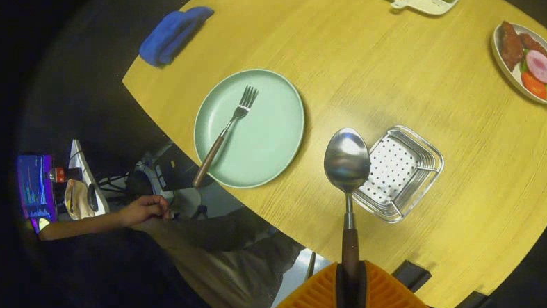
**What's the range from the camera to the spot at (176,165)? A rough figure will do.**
Maybe 0.94 meters.

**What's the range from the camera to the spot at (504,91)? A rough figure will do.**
Maybe 0.22 meters.

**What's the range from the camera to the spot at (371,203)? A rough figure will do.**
Maybe 0.29 meters.

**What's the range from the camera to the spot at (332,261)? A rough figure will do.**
Maybe 0.31 meters.

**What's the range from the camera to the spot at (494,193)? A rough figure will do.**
Maybe 0.21 meters.

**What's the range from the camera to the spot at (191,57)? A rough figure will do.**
Maybe 0.49 meters.

